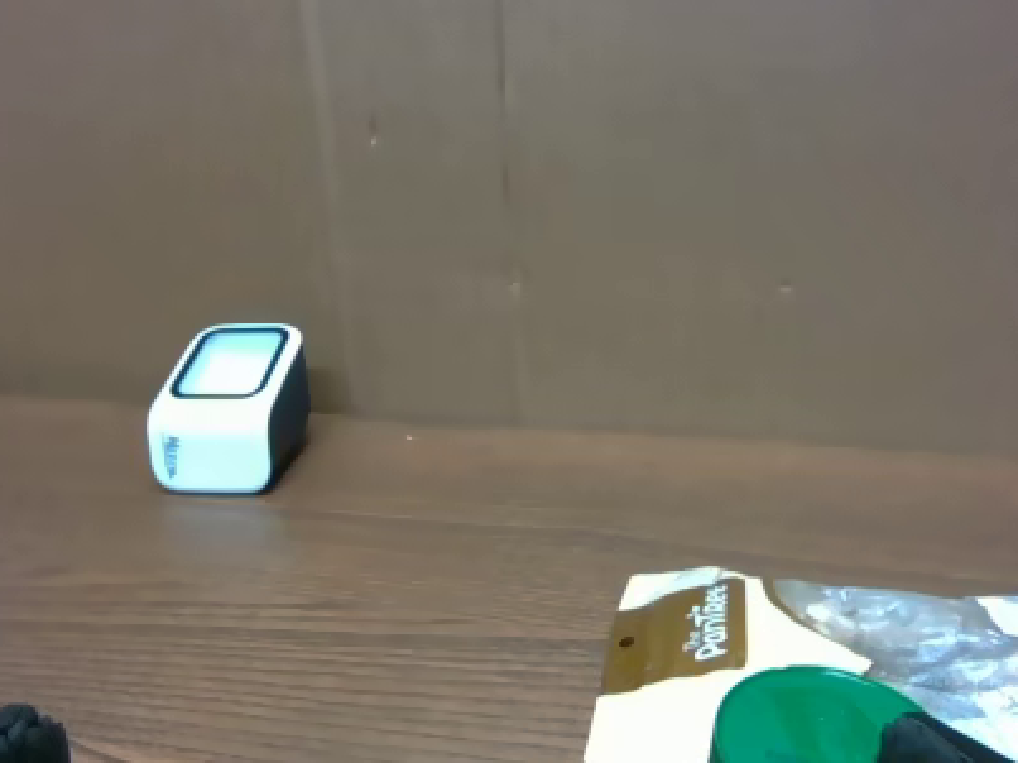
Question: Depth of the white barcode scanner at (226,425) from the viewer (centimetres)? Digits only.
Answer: 55.0

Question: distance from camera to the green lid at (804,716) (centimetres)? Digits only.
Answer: 23.6

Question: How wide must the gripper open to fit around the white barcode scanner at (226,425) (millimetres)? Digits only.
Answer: 113

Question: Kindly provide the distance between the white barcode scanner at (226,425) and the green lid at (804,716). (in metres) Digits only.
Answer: 0.423

